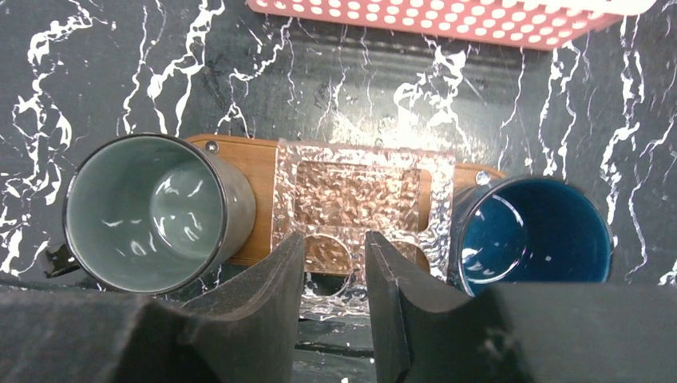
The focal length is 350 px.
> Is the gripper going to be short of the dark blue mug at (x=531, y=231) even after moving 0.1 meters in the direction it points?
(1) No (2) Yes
(1)
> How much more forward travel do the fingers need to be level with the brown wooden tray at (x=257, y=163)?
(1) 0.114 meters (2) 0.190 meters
(1)
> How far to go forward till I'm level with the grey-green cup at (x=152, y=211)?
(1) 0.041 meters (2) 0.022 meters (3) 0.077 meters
(3)
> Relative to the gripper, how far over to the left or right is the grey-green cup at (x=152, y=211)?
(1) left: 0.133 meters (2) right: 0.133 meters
(1)
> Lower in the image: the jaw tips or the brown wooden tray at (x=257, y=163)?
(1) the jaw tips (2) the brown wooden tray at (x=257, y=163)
(1)
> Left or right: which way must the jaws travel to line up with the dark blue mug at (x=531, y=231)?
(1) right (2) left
(1)
